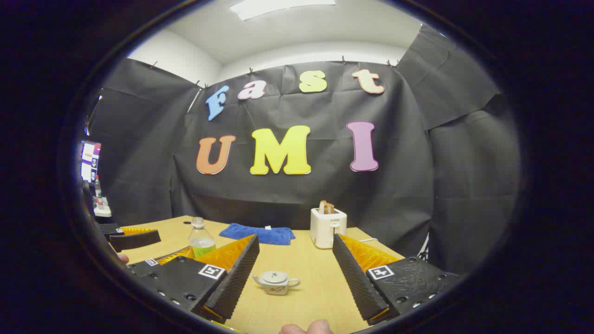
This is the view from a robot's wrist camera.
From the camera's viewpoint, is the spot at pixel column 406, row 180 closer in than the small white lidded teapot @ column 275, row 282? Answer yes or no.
No

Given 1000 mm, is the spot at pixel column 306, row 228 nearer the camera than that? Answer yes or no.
Yes

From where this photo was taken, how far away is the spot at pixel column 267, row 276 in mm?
236 mm

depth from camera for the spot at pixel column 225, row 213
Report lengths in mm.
800 mm

